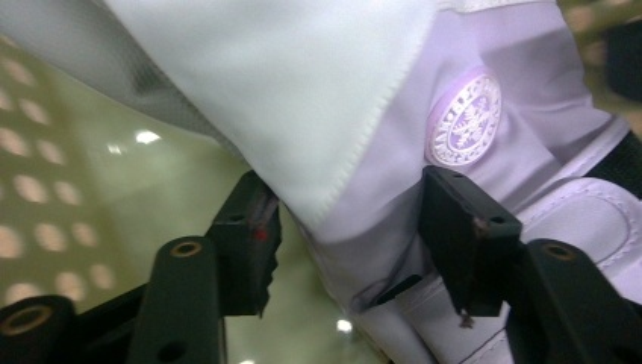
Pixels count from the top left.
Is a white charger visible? no
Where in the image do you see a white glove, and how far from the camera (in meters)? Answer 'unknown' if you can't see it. (x=318, y=91), 0.065 m
